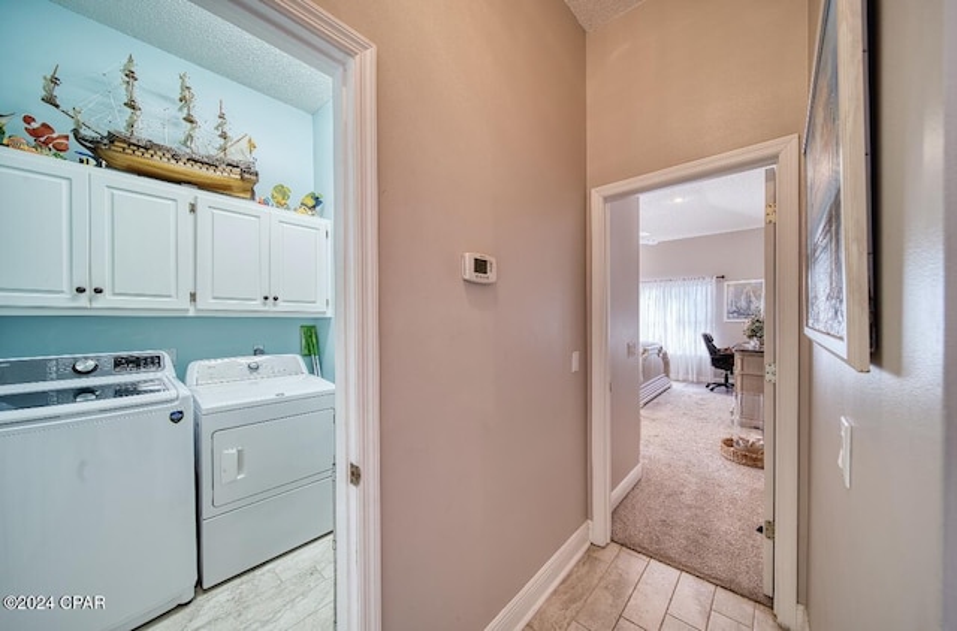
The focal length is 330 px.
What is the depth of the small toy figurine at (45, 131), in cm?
166.7
